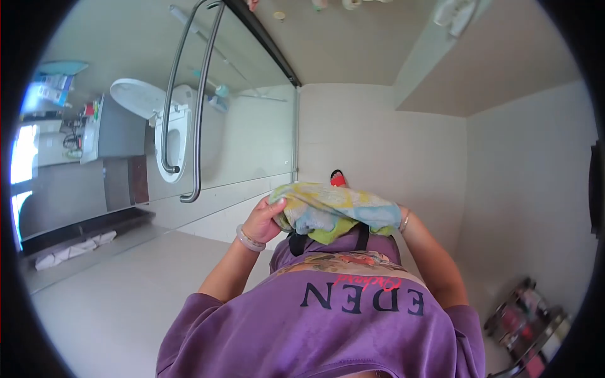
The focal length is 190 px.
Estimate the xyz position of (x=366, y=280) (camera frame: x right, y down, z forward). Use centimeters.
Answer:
(6.4, 10.0, 19.0)

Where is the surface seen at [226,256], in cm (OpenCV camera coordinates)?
(-15.9, 13.2, 33.9)

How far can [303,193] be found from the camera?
0.34 meters

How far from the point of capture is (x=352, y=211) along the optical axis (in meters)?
0.37

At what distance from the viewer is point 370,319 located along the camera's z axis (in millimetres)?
149

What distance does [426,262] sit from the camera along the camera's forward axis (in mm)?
313

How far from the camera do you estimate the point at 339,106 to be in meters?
1.12

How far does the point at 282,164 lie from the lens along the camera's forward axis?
1.22m

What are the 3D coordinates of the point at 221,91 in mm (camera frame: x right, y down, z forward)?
(-552, -631, 1047)

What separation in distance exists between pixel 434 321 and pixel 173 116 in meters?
1.31

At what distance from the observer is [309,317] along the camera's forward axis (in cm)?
15.3

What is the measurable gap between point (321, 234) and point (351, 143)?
0.91m

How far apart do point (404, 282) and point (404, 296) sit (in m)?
0.02

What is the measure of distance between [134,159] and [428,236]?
2323 millimetres

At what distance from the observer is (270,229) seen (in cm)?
35.4

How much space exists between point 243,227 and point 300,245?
0.12 meters

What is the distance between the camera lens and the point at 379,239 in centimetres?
38.7
